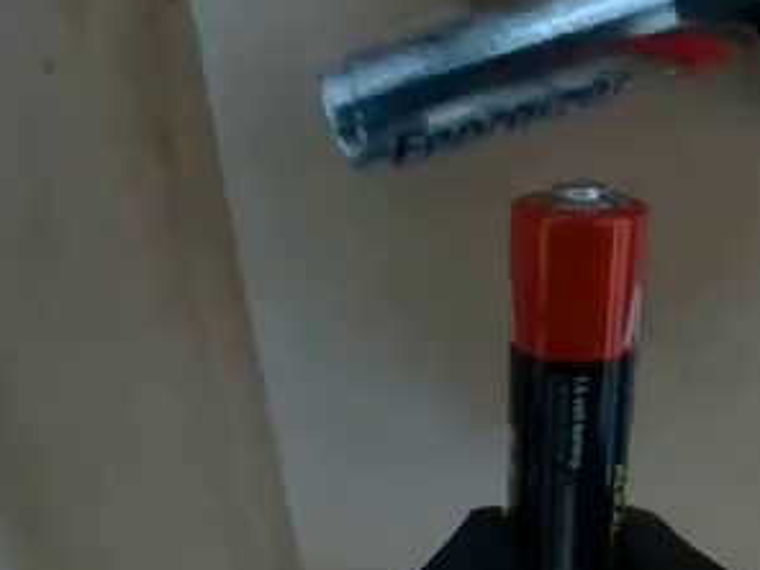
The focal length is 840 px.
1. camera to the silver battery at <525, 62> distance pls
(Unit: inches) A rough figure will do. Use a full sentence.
The camera sees the silver battery at <525, 62> at a depth of 3 in.
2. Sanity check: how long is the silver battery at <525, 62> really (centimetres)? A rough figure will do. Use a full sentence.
Tip to tip, the silver battery at <525, 62> measures about 4 cm.
